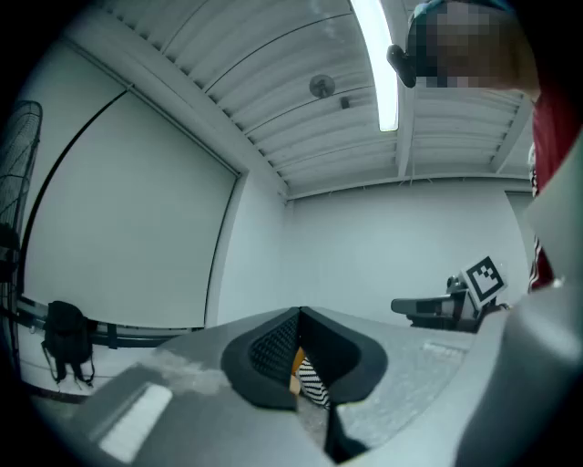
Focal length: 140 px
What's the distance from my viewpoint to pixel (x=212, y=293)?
1.24 metres
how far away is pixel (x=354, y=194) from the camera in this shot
2.06 metres
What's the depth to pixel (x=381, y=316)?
1.37 metres
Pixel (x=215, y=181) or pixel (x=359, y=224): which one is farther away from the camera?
pixel (x=359, y=224)
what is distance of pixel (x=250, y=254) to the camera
1.63 metres
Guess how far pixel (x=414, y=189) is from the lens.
1.66 metres
